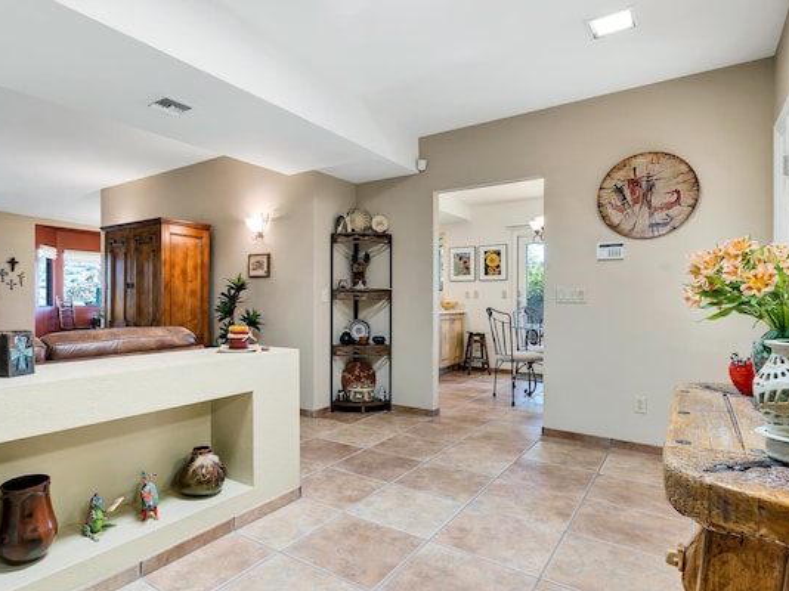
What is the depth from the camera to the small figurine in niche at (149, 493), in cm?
203.5
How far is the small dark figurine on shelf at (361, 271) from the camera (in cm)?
489.1
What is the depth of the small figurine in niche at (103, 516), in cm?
190.8
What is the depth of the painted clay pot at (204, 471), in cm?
225.4
